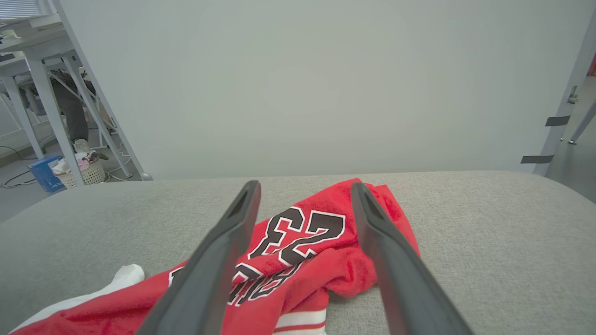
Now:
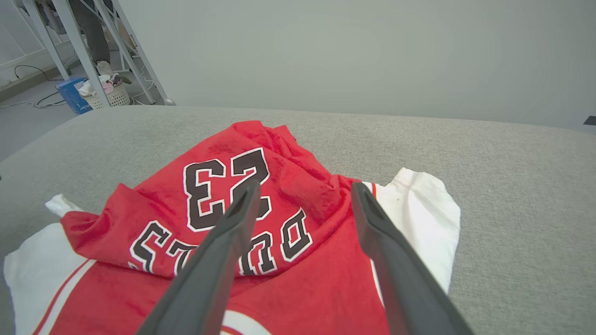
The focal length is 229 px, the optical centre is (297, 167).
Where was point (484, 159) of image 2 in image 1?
[432, 206]
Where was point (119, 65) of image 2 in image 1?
[97, 142]
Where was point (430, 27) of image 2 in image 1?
[373, 100]
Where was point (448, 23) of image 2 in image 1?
[386, 96]
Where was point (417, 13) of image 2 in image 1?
[361, 90]
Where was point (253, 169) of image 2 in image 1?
hidden
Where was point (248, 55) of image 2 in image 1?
[222, 130]
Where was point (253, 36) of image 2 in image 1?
[226, 114]
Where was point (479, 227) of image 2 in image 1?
[433, 270]
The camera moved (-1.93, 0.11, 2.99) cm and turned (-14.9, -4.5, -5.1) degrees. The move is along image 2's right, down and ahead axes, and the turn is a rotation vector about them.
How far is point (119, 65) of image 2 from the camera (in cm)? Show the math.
Same point in image 1: (97, 142)
Lens distortion: small
With the camera's turn undone = (97, 142) rotated by (14.9, 4.5, 5.1) degrees = (119, 65)
Parallax in x = 119 - 119 = 0 px, too small to triangulate
Depth: about 194.1 cm
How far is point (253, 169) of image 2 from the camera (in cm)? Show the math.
Same point in image 1: hidden, so can't triangulate
Depth: about 25.6 cm
